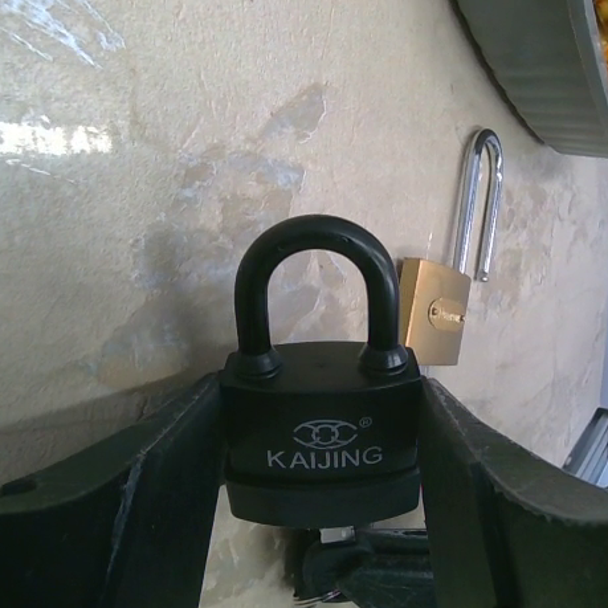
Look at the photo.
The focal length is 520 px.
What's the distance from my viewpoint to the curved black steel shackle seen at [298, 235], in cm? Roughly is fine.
~12 cm
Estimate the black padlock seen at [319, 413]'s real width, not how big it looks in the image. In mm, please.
~52 mm
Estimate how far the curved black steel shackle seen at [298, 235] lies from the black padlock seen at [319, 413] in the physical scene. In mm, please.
~43 mm
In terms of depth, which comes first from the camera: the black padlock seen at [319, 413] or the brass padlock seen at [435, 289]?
The black padlock
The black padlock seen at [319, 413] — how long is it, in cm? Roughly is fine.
~8 cm
